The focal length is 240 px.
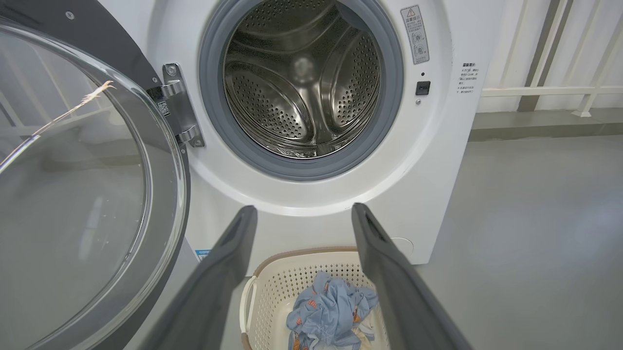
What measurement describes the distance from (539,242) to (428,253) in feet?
1.18

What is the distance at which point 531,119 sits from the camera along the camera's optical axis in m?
1.29

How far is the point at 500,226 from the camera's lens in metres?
0.72

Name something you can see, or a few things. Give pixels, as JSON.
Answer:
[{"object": "door", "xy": [73, 185]}]

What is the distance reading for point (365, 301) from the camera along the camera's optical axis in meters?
0.45

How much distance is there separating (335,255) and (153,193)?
0.37 metres

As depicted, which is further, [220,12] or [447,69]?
[447,69]

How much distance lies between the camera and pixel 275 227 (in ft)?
1.68

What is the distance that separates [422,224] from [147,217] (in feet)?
1.65

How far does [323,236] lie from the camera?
531mm

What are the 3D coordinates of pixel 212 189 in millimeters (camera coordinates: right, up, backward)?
(-188, -36, -452)

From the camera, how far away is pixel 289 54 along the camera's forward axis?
0.62 m

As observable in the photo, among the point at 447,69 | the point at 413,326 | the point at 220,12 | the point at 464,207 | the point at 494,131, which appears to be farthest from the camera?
the point at 494,131

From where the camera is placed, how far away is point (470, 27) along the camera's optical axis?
1.073 ft

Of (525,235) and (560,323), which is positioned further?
(525,235)

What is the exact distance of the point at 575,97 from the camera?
1.30 m

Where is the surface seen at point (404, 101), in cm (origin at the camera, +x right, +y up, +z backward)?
(15.2, 11.4, -39.8)

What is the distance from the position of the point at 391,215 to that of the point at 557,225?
0.61m
